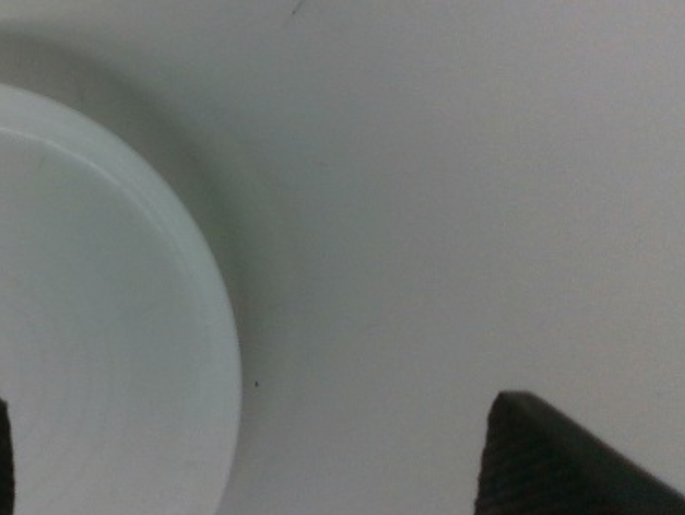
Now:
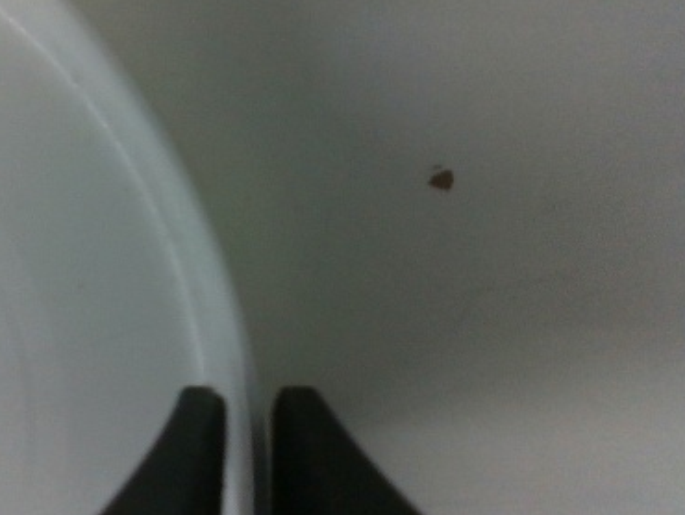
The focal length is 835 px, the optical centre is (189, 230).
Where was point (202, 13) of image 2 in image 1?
out of view
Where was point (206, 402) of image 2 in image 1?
on the gripper
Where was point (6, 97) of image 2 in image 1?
out of view
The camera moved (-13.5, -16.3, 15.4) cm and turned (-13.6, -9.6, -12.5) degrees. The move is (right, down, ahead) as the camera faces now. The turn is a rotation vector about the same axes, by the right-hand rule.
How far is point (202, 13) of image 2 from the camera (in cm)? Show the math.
Same point in image 1: out of view, so can't triangulate
Depth by eye ≈ 11.3 cm
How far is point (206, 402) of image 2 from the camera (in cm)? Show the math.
Same point in image 1: it moves with the camera, so can't triangulate
Depth by eye ≈ 11.0 cm
